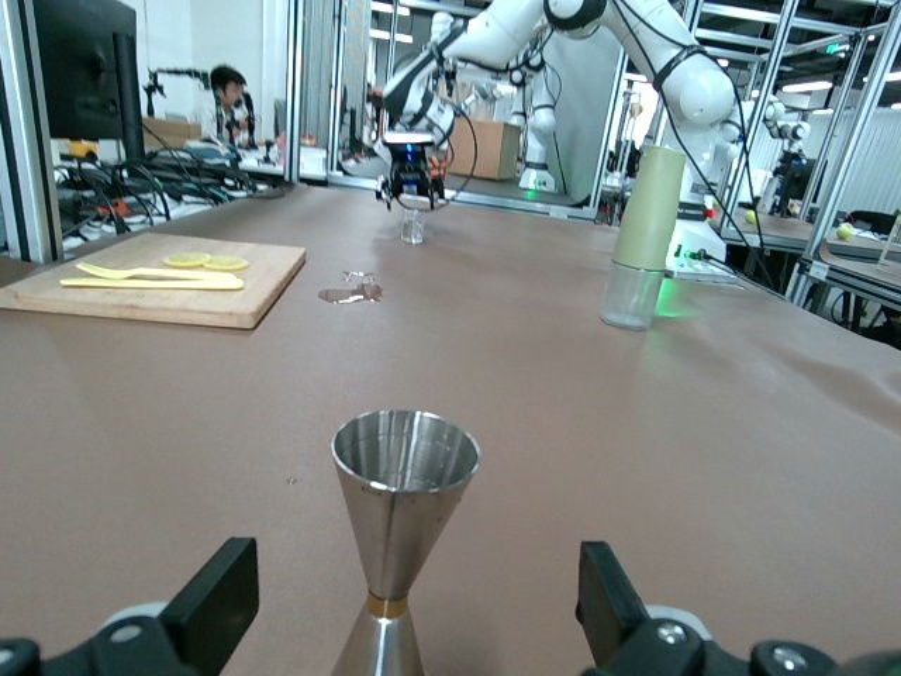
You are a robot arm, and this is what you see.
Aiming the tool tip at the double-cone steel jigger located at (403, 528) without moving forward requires 0.5 centimetres left and 0.8 centimetres up.
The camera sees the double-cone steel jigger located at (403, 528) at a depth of 16.1 centimetres.
